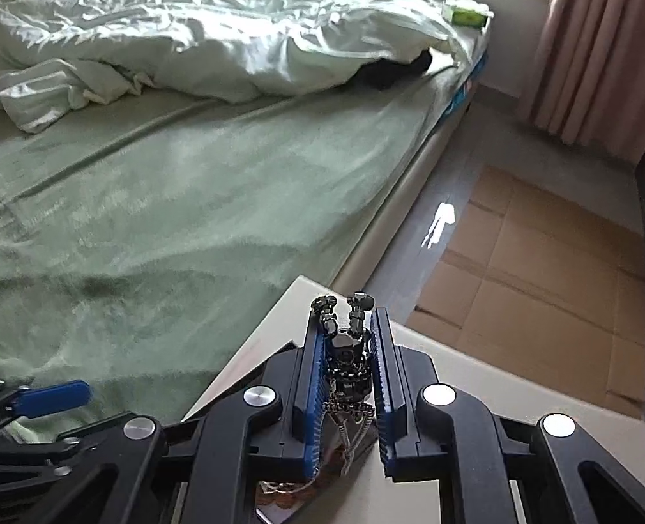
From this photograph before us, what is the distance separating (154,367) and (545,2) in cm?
169.5

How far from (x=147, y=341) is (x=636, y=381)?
1090 millimetres

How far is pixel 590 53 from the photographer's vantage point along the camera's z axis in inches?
41.39

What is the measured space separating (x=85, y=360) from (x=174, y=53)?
583 millimetres

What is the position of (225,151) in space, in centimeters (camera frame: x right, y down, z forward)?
(-14.8, -16.4, 56.6)

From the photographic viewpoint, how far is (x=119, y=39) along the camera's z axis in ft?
2.19

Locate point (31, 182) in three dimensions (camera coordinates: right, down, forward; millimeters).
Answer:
(-486, -116, 512)

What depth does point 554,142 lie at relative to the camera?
1.43 meters

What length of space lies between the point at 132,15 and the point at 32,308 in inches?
32.42

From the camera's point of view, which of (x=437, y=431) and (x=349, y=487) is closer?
(x=437, y=431)

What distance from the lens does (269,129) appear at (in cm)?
60.5

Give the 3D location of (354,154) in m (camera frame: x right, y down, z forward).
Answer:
(0.048, -0.161, 0.576)

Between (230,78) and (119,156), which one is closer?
(119,156)

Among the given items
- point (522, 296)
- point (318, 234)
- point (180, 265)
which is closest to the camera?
point (180, 265)

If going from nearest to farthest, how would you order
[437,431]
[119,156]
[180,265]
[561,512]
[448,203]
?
[561,512], [437,431], [180,265], [119,156], [448,203]

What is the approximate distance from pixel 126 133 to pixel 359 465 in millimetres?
592

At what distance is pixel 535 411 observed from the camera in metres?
0.32

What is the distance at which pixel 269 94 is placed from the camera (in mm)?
668

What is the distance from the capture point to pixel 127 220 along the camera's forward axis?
0.47 metres

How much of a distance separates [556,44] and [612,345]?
3.603 feet

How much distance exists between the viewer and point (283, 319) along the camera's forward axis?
39.1 cm

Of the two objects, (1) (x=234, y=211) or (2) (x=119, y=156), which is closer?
(1) (x=234, y=211)

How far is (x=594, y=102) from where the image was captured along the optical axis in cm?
117.8
